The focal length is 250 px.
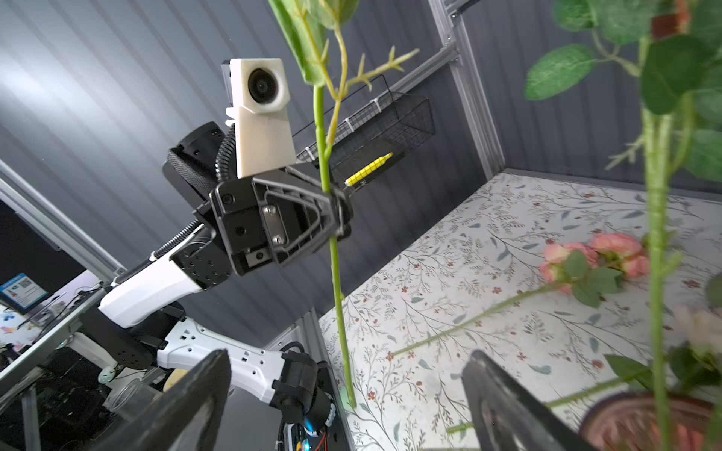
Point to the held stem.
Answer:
[335, 280]

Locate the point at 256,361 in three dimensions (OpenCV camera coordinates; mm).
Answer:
(-162, 226, 437)

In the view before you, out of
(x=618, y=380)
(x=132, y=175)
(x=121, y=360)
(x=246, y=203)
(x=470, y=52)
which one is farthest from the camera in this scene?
(x=470, y=52)

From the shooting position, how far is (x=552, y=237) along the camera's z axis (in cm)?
53.3

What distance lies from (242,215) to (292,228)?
37mm

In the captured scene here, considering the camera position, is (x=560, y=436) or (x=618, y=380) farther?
(x=618, y=380)

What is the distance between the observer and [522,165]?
2.531ft

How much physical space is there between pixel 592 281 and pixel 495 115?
532mm

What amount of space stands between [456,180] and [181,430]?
90.9 cm

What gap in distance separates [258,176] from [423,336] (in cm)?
48.5

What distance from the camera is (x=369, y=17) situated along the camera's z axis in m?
0.66

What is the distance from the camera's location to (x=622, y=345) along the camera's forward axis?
349 millimetres

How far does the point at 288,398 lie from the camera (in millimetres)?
421

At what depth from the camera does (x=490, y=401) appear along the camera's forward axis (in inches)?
3.23

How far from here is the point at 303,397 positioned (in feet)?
1.38

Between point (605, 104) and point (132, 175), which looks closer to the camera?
point (605, 104)

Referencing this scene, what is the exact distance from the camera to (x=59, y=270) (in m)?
0.60

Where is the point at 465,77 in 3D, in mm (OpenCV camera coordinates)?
(346, -400, 754)
